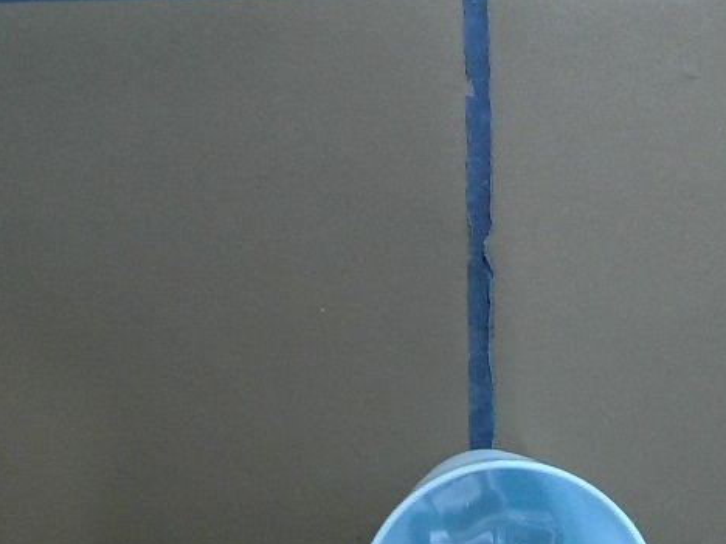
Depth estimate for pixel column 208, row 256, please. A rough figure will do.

Approximately 11 inches.

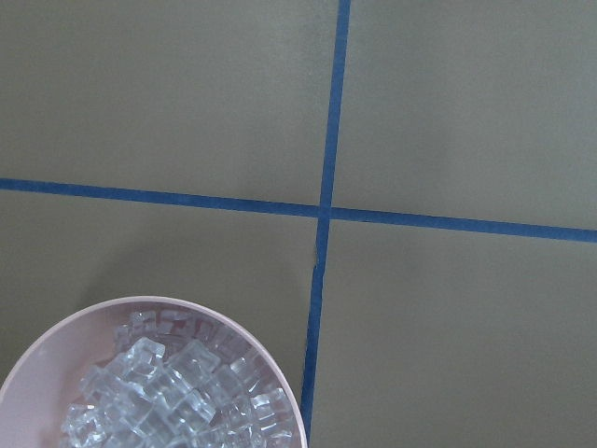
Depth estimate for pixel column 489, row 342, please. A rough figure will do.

Approximately 14 inches.

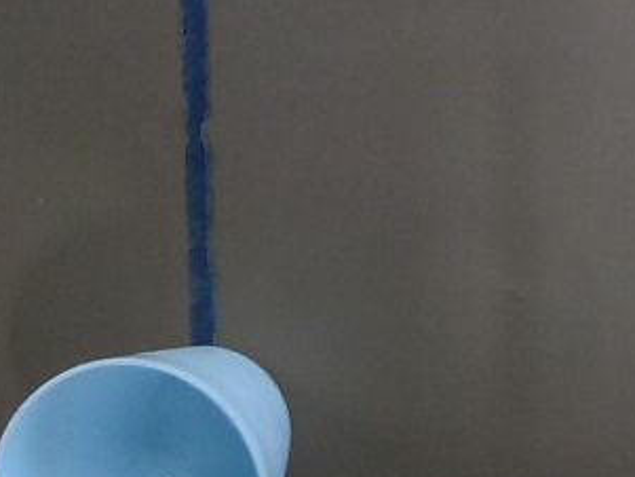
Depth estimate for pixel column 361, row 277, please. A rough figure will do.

Approximately 13 inches.

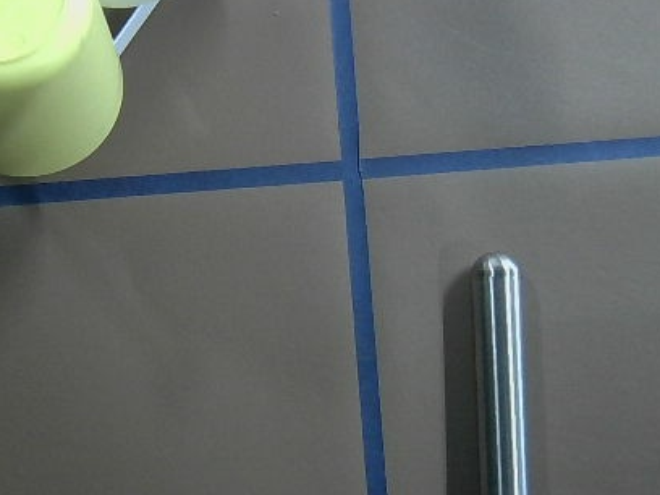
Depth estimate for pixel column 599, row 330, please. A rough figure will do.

Approximately 15 inches.

